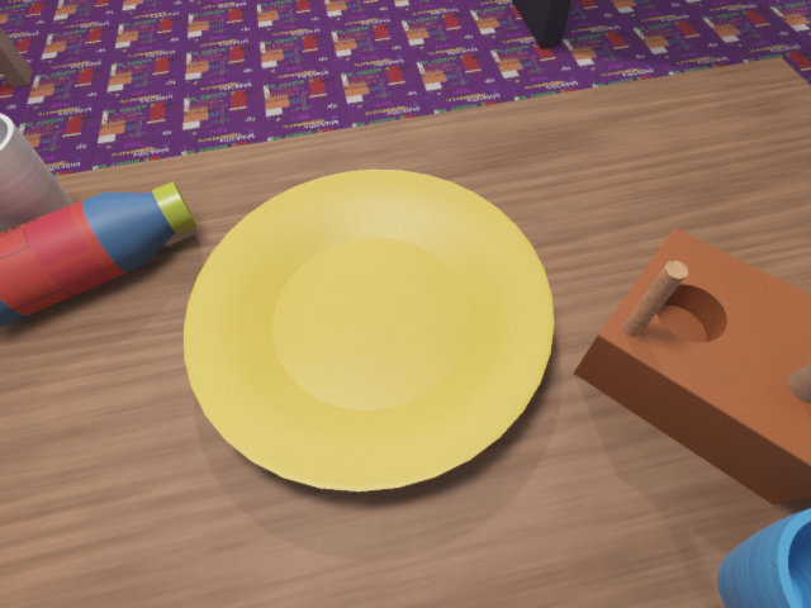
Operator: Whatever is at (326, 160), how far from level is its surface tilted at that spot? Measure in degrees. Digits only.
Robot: 0
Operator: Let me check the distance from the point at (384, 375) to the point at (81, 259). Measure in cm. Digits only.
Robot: 18.2
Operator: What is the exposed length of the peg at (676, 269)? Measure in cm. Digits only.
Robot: 4.8
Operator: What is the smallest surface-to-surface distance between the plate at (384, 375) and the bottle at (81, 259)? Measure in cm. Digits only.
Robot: 2.4
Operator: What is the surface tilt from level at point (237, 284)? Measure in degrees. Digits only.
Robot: 24
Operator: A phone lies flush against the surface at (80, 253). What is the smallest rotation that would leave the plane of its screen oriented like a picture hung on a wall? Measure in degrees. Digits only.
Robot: 34
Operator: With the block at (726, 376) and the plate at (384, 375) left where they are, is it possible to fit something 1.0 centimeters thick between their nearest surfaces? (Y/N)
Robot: Y
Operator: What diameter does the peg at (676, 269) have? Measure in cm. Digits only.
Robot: 0.8
